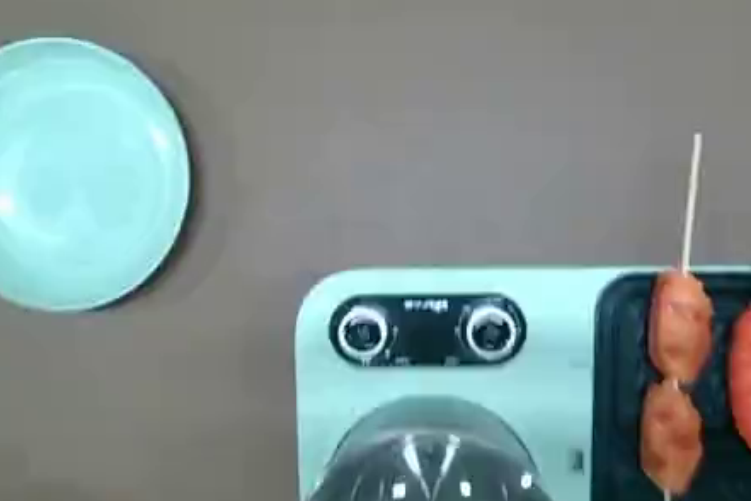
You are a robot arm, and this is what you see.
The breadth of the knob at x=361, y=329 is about 37 millimetres.
